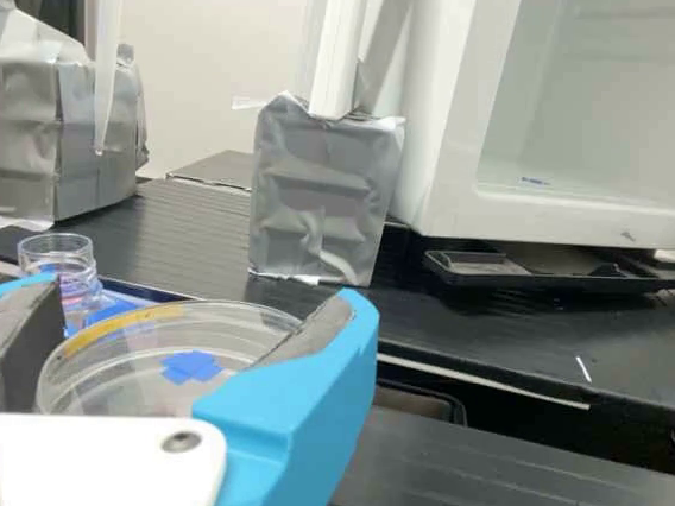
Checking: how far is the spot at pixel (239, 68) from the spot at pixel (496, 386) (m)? 1.028 m
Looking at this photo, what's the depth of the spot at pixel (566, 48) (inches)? 25.0 in
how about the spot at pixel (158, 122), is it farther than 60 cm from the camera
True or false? true
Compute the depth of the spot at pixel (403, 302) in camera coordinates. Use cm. 35.5 cm
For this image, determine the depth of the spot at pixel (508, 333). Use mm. 330 mm
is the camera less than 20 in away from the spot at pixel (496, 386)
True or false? true
